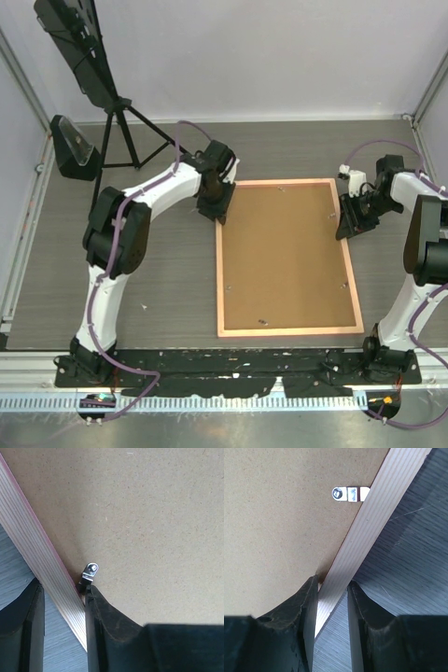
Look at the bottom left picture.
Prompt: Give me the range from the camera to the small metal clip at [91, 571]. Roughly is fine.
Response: 158 millimeters

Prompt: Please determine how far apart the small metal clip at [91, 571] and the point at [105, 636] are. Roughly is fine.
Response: 92 millimeters

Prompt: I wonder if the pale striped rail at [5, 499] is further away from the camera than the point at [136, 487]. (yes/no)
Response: No

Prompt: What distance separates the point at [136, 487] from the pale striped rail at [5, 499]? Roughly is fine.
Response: 73 millimeters

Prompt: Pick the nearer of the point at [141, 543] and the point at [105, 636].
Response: The point at [105, 636]

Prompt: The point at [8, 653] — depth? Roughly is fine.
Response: 47 millimeters

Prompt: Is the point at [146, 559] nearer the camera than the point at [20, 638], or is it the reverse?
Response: The point at [20, 638]

